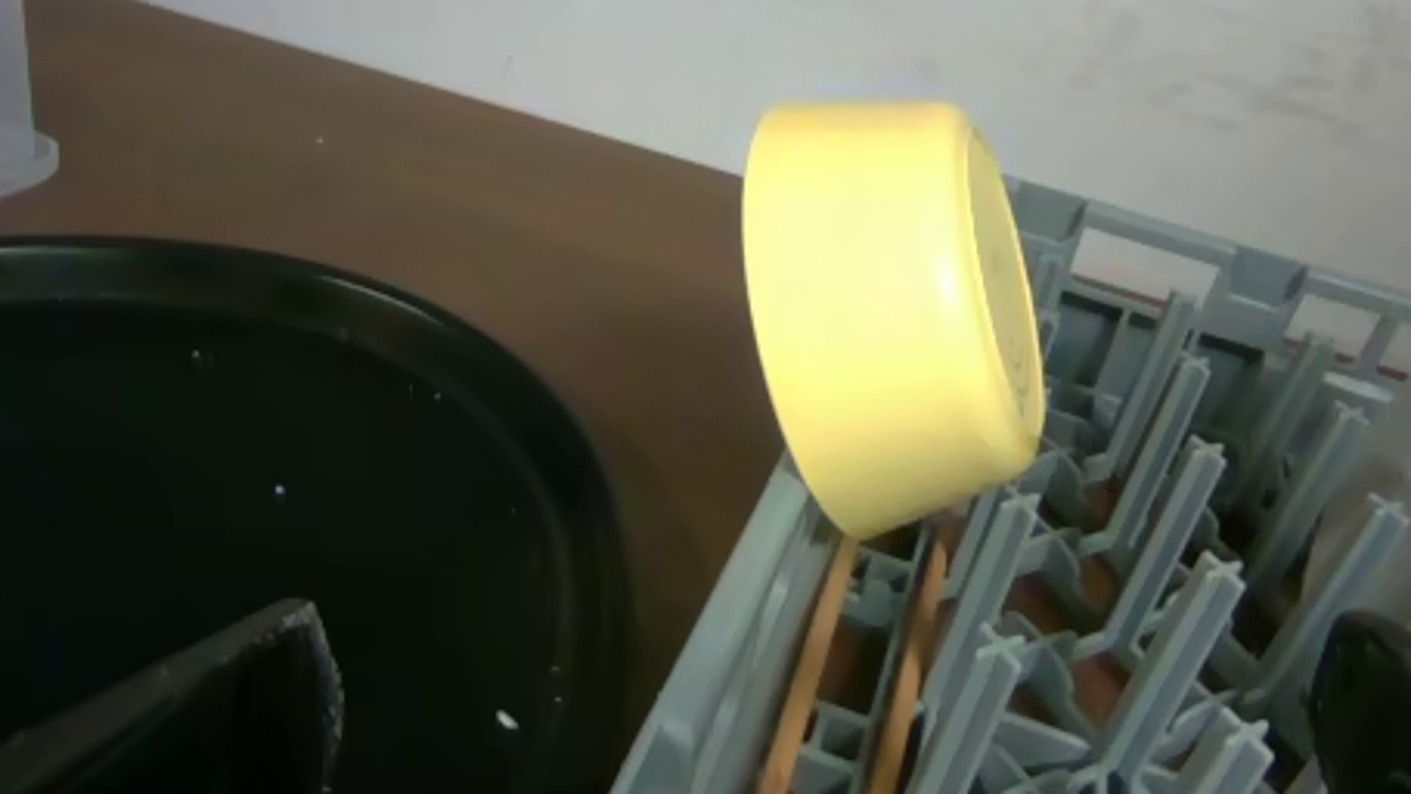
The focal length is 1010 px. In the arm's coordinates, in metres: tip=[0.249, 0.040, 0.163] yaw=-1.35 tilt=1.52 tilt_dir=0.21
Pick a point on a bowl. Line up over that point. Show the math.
Bowl: pixel (894, 308)
Going straight down, the gripper lands: below the picture
Offset right in the picture ≈ 0.020 m
Offset up in the picture ≈ 0.107 m
Picture right, in the arm's axes = (cos(yaw), sin(yaw)) = (cos(-1.35), sin(-1.35)) = (0.219, -0.976)
Picture up, in the arm's axes = (-sin(yaw), cos(yaw)) = (0.976, 0.219)
Move = offset right × picture right + offset up × picture up = 0.020 × (0.219, -0.976) + 0.107 × (0.976, 0.219) = (0.109, 0.004) m
Goal = tip + move = (0.249, 0.040) + (0.109, 0.004) = (0.358, 0.044) m
Distance to move = √(0.109² + 0.004²) = 0.109 m
Lined up before the move (within 0.02 m)? 0.109 ≥ 0.02, so no
